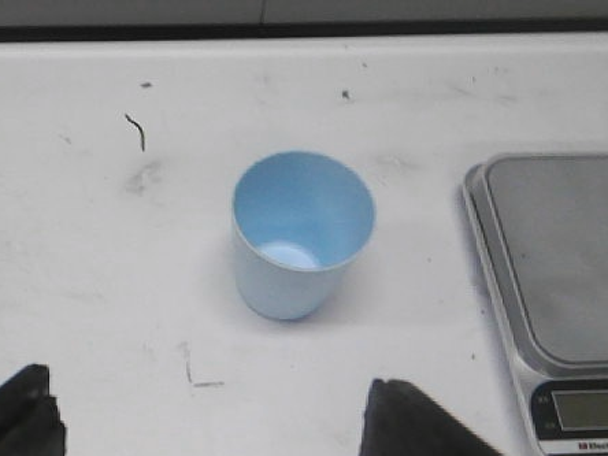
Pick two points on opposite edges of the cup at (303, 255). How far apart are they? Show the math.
True span ≈ 9.8 cm
Opposite edges: (303, 151), (303, 318)
Span in pixels = 318 - 151 = 167 px
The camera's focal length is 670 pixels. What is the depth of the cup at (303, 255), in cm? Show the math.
Depth = focal length * true span / span in pixels = 670 * 9.8 / 167 = 39.3 cm
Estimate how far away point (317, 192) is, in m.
0.38
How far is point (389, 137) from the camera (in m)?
0.48
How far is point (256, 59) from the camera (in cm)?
51.0
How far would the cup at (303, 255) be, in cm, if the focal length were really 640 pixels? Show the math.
Depth = focal length * true span / span in pixels = 640 * 9.8 / 167 = 37.6 cm
